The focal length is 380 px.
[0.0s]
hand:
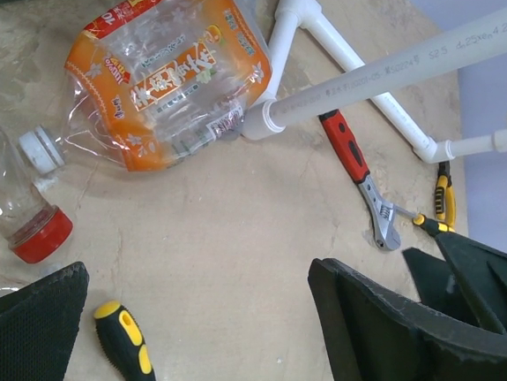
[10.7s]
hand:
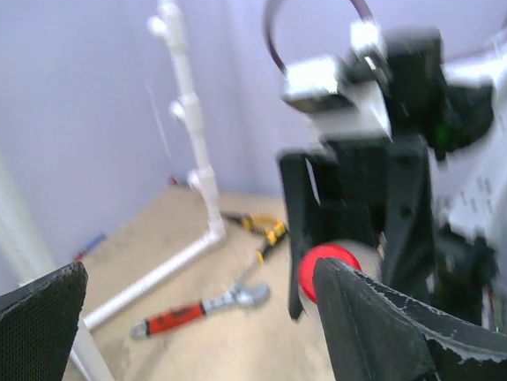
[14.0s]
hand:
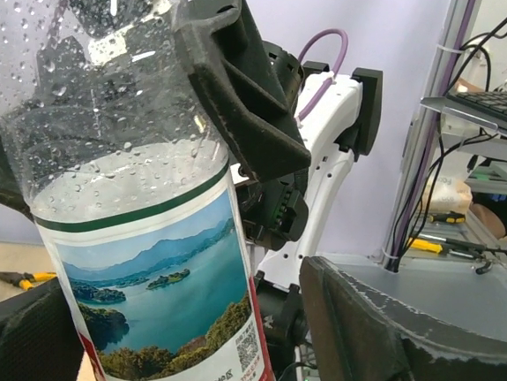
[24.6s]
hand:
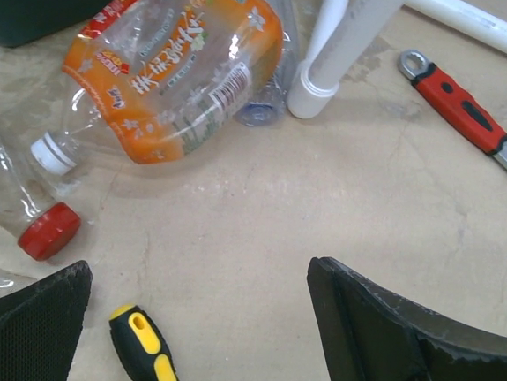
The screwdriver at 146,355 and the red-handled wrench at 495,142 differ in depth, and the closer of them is the screwdriver.
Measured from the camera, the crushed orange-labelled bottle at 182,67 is 27.2 cm away.
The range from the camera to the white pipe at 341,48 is 27.2 cm.
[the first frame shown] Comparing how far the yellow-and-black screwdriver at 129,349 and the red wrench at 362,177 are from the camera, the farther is the red wrench.
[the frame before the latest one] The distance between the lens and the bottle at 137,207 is 8.5 cm.
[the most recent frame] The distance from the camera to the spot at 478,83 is 43.6 cm.
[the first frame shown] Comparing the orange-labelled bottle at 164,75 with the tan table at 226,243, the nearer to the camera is the orange-labelled bottle.
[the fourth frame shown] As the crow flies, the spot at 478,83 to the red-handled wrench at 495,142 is 8.1 cm.
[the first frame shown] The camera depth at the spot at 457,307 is 34.9 cm.
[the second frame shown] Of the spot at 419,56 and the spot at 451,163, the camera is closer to the spot at 419,56.
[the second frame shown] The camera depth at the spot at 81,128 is 87.7 cm.
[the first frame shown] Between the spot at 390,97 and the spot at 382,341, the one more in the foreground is the spot at 382,341.
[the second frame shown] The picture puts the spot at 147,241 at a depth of 89.5 cm.
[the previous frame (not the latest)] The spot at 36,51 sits 7.7 cm from the camera.
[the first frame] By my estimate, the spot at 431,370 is 7.3 cm from the camera.
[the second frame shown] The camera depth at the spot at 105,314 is 68.0 cm.
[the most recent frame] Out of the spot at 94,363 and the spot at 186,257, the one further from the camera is the spot at 186,257.
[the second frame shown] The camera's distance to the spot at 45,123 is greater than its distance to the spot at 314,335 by 18.7 cm.
